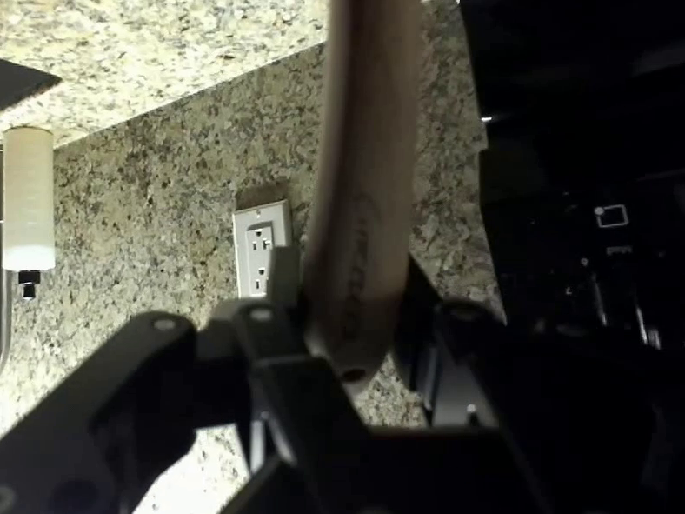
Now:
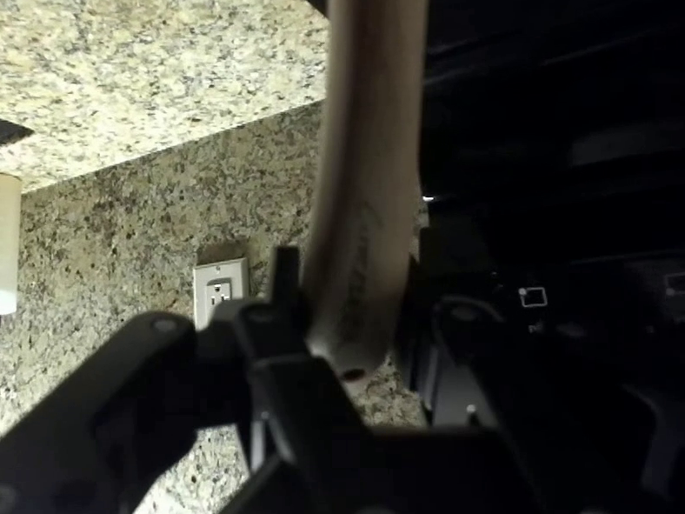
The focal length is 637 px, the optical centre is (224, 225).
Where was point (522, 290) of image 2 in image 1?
[598, 210]
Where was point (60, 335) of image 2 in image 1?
[100, 289]
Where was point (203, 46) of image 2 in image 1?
out of view
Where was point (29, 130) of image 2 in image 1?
[57, 78]
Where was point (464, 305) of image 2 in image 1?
on the gripper
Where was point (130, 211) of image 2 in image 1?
[165, 159]
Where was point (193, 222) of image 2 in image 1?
[230, 166]
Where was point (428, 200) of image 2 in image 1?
[486, 121]
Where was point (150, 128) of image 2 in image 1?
[181, 69]
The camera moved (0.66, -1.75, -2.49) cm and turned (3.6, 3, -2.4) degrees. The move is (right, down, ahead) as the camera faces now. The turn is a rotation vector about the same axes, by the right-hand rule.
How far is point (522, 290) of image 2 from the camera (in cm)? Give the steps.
Same point in image 1: (598, 210)
Lens distortion: small
Without the rotation = (598, 210) rotated by (-3.6, -3, 2.4) degrees = (554, 264)
Shift in x = 554 - 522 = 32 px
Pixels from centre = 554 - 224 = 330 px
Depth = (focal length · move right - pixels from centre · move ahead) / shift = (637 · 0.66 - 330 · (-2.49)) / 32 = (420.42 - (-821.7)) / 32 = 1242.12 / 32 = 38.8 cm
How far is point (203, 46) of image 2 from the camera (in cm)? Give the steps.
Same point in image 1: out of view, so can't triangulate
Estimated depth ≈ 53.0 cm
